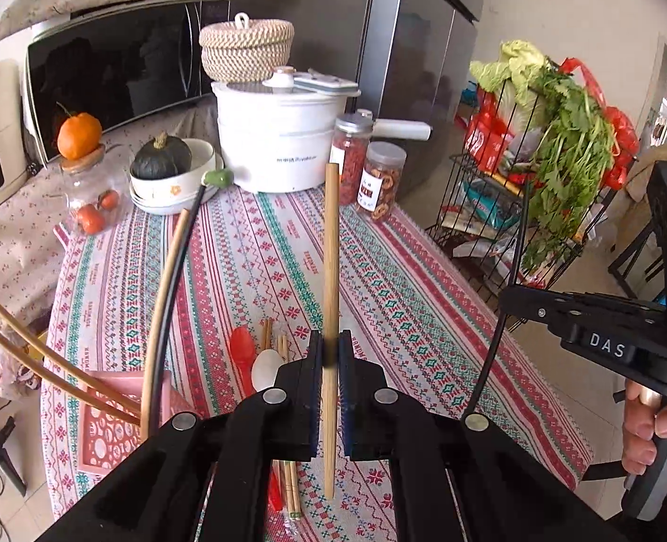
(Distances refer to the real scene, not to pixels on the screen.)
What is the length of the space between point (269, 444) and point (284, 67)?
510 mm

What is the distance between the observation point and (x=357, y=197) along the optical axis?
472 mm

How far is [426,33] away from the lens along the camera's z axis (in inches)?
21.08

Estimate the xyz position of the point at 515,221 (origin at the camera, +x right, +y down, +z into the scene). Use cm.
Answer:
(32.8, -8.8, 44.7)

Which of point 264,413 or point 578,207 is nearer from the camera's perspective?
point 264,413

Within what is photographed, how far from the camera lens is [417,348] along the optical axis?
30.7cm

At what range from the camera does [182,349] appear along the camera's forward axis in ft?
0.889

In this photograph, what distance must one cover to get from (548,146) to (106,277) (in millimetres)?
590

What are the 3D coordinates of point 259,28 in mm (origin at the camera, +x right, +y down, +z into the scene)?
(-117, -383, 329)

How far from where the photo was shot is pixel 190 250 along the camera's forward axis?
0.366 metres

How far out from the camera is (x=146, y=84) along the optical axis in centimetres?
39.9

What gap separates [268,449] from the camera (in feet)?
0.213

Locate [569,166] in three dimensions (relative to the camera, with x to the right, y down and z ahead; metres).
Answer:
(0.288, -0.127, 0.250)

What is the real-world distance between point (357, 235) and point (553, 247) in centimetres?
30.2

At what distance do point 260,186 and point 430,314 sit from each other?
1.059 feet

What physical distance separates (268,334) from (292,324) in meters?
0.030

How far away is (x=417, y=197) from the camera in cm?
109.4

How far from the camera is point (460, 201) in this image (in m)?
0.574

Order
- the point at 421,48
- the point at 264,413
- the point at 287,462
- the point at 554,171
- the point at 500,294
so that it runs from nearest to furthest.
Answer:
the point at 264,413 < the point at 500,294 < the point at 287,462 < the point at 554,171 < the point at 421,48

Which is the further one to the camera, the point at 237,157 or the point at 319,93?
the point at 237,157

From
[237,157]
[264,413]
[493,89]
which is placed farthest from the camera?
[237,157]

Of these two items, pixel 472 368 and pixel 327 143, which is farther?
pixel 327 143

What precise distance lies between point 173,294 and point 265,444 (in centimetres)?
11.3
